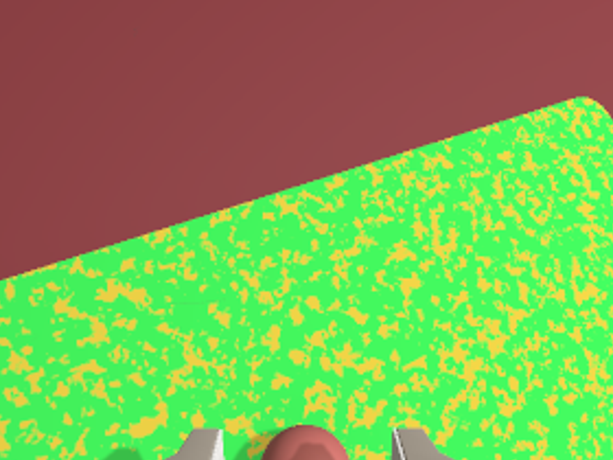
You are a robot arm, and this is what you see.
Give me the range from the camera to point (204,125).
Answer:
0.216 meters.
Depth reading at point (574,318)?
Answer:
0.228 meters.
Depth-wise, how much farther is point (546,167) than point (237,132)?
Answer:
0.039 meters.
Which lies at the greater depth: point (58,331) or point (395,266)?
Answer:
Point (395,266).
What's the distance to point (307,261) from the camera position?
Answer:
0.202 meters.
